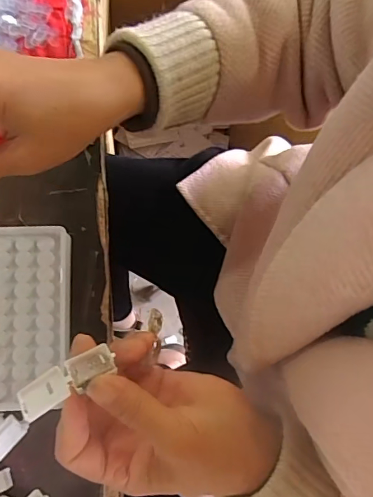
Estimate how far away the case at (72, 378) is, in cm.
23.8
